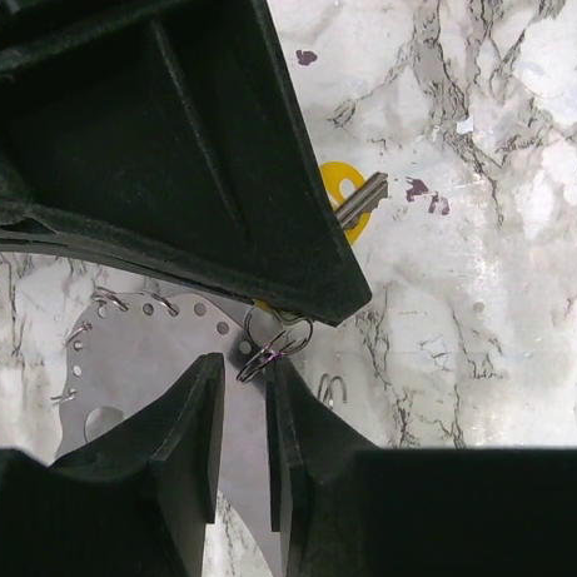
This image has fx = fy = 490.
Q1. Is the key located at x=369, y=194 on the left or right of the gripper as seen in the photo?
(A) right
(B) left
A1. A

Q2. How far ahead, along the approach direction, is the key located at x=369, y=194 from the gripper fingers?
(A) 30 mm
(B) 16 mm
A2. A

